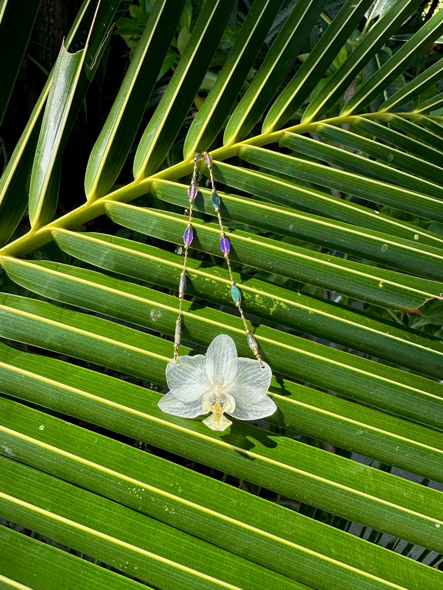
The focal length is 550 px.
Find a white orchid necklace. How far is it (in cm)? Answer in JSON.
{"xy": [222, 359], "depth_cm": 37.6}
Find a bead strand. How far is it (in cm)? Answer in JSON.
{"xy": [226, 254], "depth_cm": 40.7}
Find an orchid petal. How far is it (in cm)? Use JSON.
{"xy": [188, 377], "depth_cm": 37.3}
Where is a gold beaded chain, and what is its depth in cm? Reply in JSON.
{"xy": [225, 252], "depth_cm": 40.7}
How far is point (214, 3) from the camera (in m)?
0.425
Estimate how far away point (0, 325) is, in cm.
37.0
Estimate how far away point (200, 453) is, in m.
0.333
